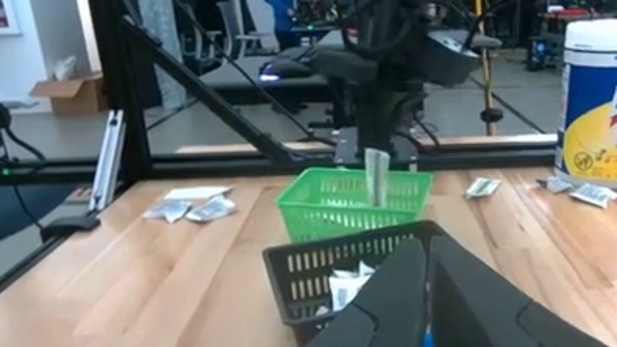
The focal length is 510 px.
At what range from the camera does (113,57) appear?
0.76m

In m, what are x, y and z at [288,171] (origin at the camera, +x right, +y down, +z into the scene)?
(-0.027, -0.004, 0.782)

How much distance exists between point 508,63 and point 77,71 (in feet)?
12.66

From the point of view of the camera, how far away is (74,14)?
4.73 meters

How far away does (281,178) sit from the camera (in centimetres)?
77.0

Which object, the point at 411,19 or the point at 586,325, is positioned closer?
the point at 586,325

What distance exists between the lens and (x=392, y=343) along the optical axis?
61 millimetres

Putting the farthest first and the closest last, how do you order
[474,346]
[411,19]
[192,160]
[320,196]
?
[192,160]
[320,196]
[411,19]
[474,346]

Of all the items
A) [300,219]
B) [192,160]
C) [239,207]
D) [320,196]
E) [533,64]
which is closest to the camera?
[300,219]

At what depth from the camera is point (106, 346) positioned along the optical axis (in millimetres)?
420

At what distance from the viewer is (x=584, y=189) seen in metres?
0.61

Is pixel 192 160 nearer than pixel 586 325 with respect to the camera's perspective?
No

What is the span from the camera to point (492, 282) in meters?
0.08

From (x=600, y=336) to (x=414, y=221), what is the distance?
0.591ft

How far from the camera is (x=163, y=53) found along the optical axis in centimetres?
77.4

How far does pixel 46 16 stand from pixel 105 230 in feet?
14.76

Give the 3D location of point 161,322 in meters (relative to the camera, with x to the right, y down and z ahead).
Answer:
(-0.119, 0.124, 0.442)

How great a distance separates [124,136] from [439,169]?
47.2 cm

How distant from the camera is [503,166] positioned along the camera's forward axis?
0.73m

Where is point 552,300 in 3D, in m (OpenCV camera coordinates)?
(0.210, 0.110, 0.409)

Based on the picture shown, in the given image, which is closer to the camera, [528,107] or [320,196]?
[320,196]

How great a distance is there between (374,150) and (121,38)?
1.445ft

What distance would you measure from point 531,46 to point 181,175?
414.6cm
